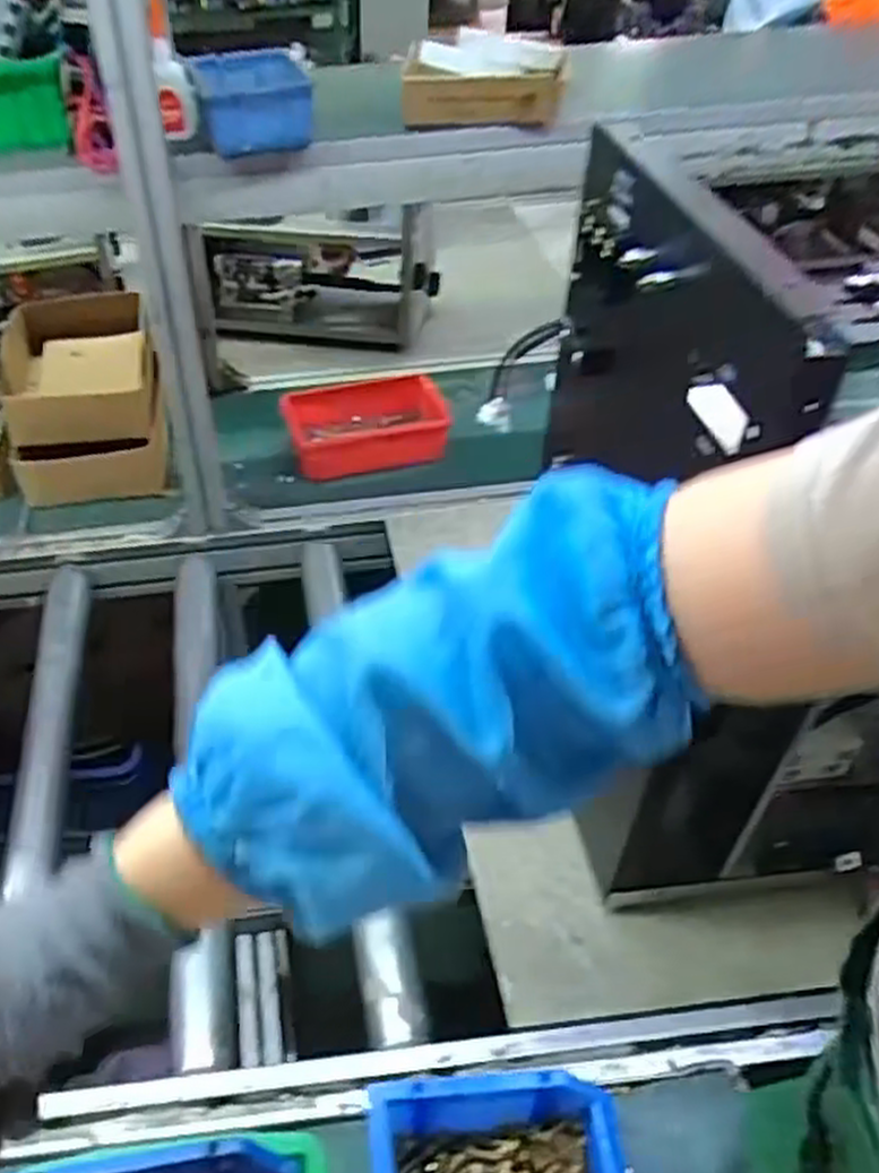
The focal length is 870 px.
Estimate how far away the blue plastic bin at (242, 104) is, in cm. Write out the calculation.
Edge pixels: (197, 102), (313, 102)
True size ≈ 10.6 cm
Apparent size = 313 - 197 = 116 px
Depth = focal length × true size / apparent size = 870 × 10.6 / 116 = 79.5 cm
